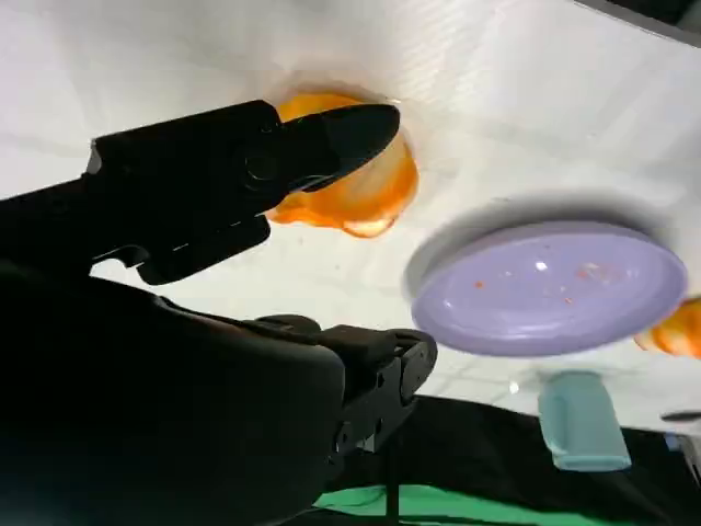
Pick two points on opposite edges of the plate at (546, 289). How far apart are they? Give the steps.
Physical size: about 19.5 cm
Opposite edges: (414, 302), (686, 275)
Size in pixels = sqrt((686 - 414)^2 + (302 - 275)^2) = 273 px
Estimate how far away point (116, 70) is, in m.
0.208
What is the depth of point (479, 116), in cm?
22.6
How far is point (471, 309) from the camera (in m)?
0.380
